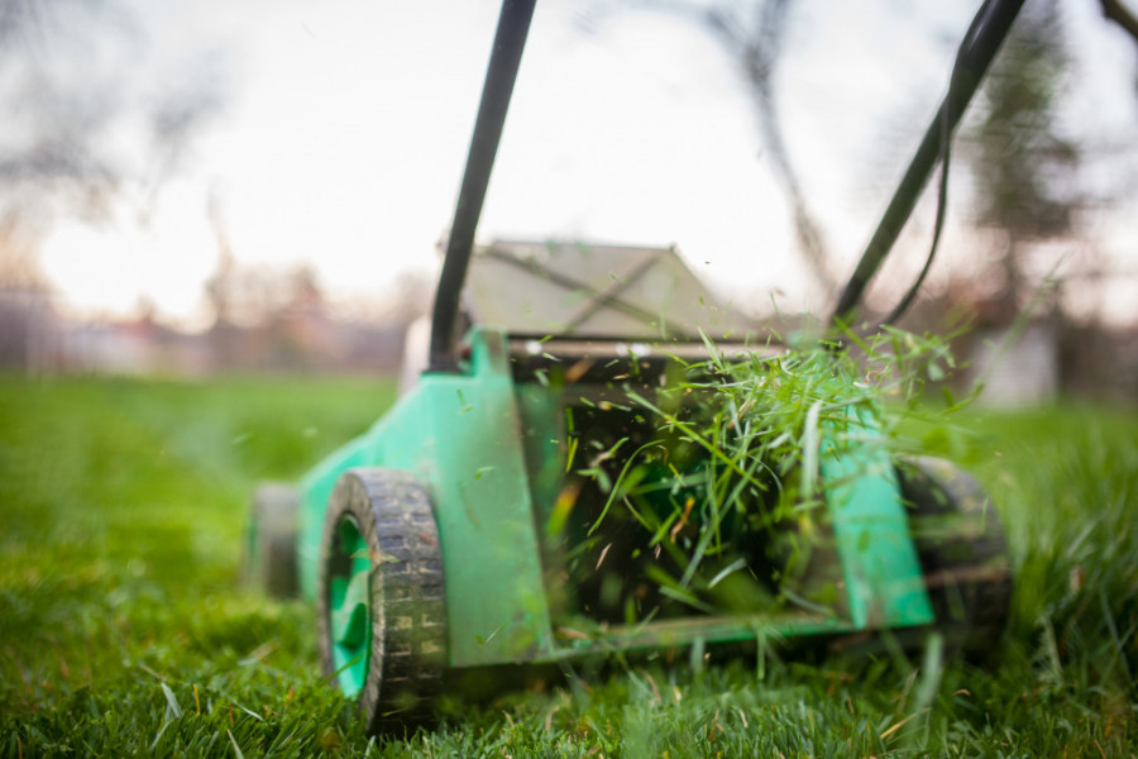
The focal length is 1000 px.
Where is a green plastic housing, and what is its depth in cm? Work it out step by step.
Pixel: (510, 547)
Opposite edges: (307, 476), (924, 592)
Apparent size = √((924 − 307)² + (592 − 476)²) = 628 px
Actual size ≈ 39.8 cm
Depth = focal length × actual size / apparent size = 1000 × 39.8 / 628 = 63.4 cm
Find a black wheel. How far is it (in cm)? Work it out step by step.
Pixel: (382, 596)
Opposite edges: (374, 469), (392, 728)
Apparent size = √((392 − 374)² + (728 − 469)²) = 260 px
Actual size ≈ 15.1 cm
Depth = focal length × actual size / apparent size = 1000 × 15.1 / 260 = 58.1 cm
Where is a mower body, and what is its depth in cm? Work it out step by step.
Pixel: (550, 504)
Opposite edges: (388, 413), (924, 590)
Apparent size = √((924 − 388)² + (590 − 413)²) = 564 px
Actual size ≈ 36.2 cm
Depth = focal length × actual size / apparent size = 1000 × 36.2 / 564 = 64.2 cm
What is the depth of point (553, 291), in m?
0.787
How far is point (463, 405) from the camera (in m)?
0.649
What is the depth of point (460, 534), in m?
0.609
